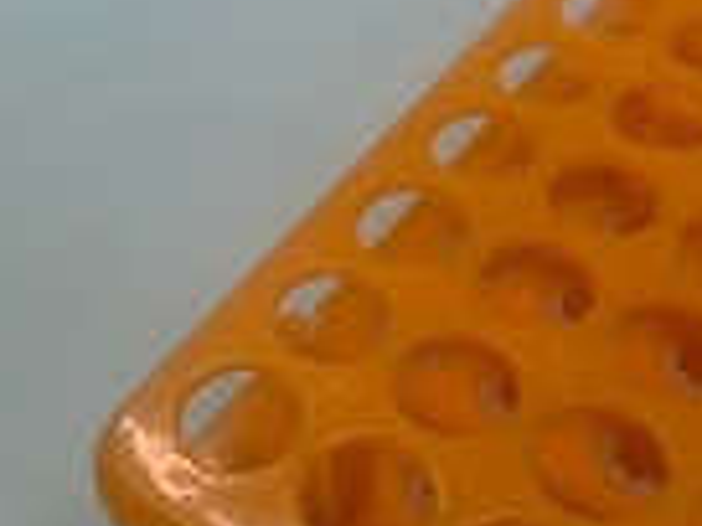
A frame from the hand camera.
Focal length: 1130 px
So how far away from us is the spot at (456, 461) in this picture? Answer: roughly 6.2 in
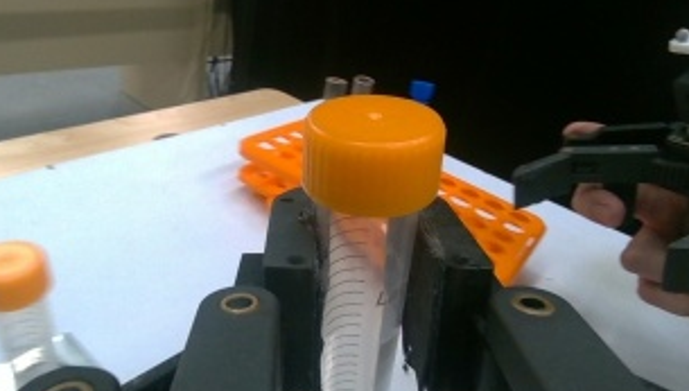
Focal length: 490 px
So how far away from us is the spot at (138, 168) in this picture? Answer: roughly 17.1 in
